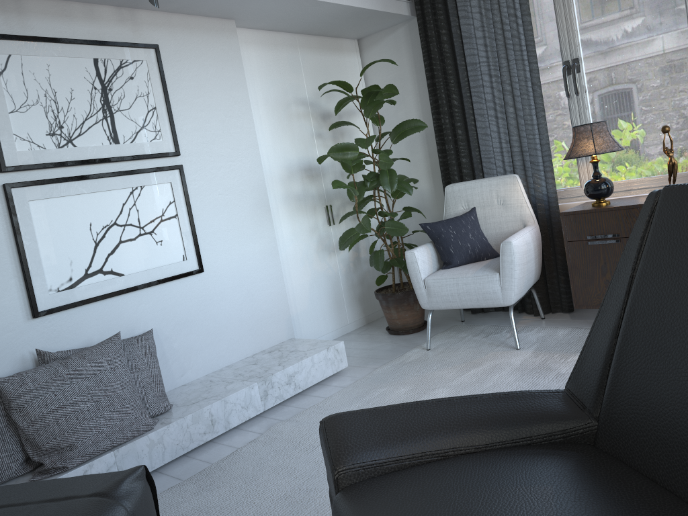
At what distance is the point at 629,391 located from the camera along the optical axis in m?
1.09

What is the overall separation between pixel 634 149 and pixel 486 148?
30.8 inches

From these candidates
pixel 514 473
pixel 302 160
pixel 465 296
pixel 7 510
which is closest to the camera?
pixel 514 473

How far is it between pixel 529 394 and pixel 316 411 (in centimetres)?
143

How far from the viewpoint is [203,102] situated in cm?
297

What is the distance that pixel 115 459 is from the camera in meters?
2.10

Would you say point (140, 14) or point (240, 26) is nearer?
point (140, 14)

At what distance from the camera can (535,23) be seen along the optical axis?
331 centimetres

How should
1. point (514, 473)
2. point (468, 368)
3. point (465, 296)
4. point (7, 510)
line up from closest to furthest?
point (514, 473) → point (7, 510) → point (468, 368) → point (465, 296)

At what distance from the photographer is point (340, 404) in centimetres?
256

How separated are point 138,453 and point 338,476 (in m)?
1.29

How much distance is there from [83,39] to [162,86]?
15.3 inches

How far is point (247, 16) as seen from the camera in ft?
10.3

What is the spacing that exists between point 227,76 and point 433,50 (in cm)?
126

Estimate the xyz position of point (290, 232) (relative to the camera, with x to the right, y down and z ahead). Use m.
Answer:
(-0.31, -0.01, 3.47)

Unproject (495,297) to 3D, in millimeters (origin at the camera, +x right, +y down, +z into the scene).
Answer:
(733, 309, 2882)

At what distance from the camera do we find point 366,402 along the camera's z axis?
8.27ft

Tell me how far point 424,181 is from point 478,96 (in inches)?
27.9

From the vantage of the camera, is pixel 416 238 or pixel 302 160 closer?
pixel 302 160

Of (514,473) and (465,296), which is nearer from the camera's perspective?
(514,473)

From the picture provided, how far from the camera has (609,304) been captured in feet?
3.87

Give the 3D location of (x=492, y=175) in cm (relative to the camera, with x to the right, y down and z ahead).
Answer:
(88, -35, 350)

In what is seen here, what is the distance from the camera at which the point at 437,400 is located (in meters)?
1.29
